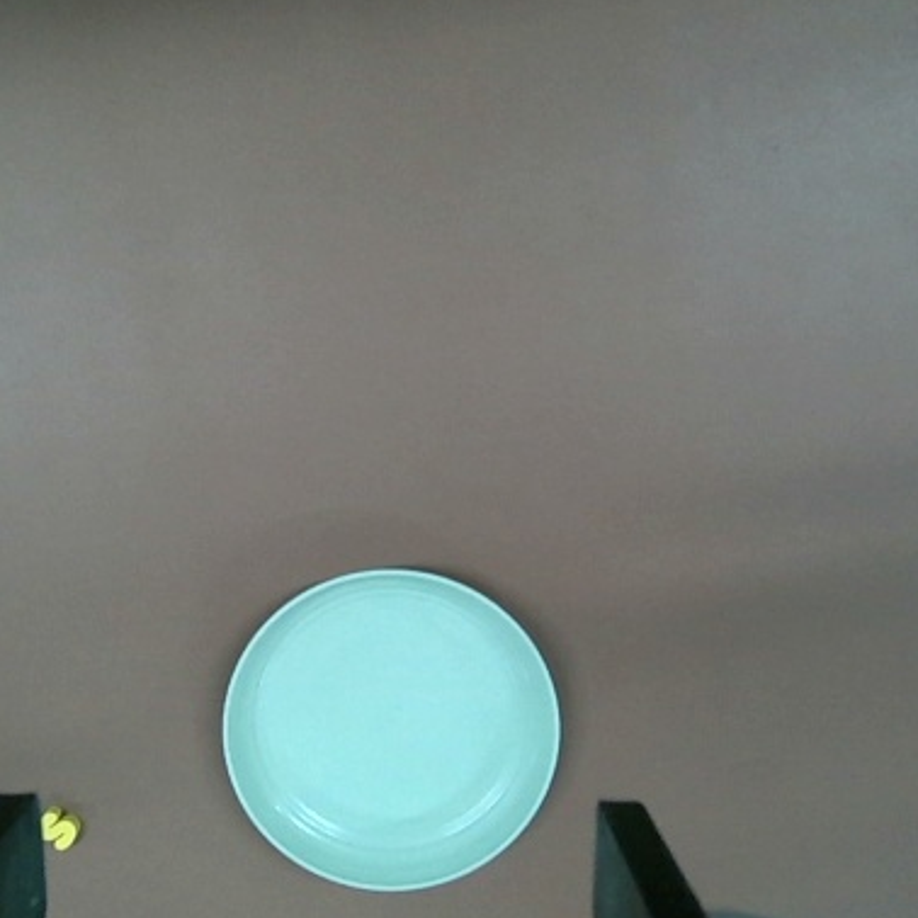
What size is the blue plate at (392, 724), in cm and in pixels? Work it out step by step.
Physical size ≈ 19.7 cm
Opposite edges: (224, 729), (559, 729)
Size in the image = 559 − 224 = 335 px
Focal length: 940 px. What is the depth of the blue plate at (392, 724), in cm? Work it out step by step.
Depth = focal length × physical size / size in the image = 940 × 19.7 / 335 = 55.3 cm
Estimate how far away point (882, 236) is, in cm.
53.6
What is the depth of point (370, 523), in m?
0.559
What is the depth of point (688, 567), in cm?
56.1
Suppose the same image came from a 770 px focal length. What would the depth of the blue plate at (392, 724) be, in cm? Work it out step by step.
Depth = focal length × physical size / size in the image = 770 × 19.7 / 335 = 45.3 cm
